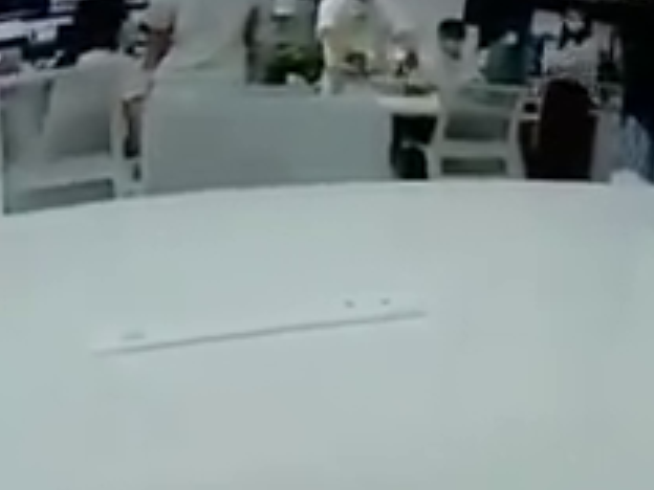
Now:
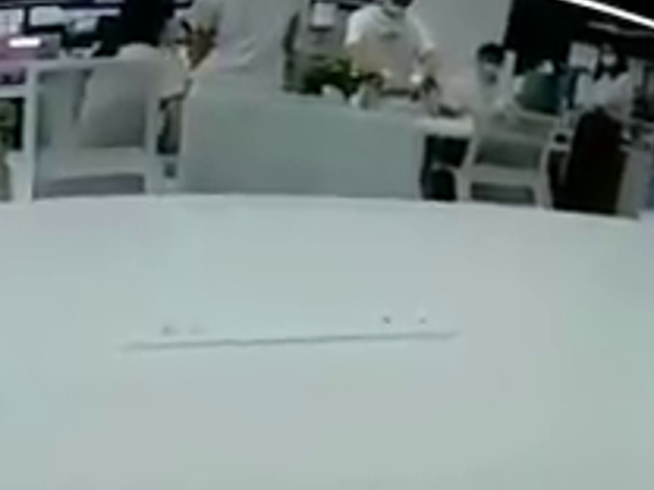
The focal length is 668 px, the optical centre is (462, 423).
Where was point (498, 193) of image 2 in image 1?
[469, 165]
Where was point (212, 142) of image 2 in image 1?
[176, 141]
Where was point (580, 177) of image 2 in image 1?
[551, 143]
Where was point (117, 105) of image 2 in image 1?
[81, 112]
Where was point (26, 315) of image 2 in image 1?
[1, 333]
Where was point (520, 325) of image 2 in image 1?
[489, 299]
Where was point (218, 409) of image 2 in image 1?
[190, 410]
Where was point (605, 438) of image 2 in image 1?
[576, 406]
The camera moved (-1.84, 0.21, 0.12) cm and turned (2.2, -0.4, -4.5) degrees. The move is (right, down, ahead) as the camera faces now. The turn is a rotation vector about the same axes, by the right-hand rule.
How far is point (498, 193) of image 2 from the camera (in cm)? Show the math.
Same point in image 1: (469, 165)
Lens distortion: too large to triangulate
Depth by eye ≈ 339.0 cm
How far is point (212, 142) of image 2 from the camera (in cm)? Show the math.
Same point in image 1: (176, 141)
Lens distortion: too large to triangulate
Depth by eye ≈ 115.5 cm
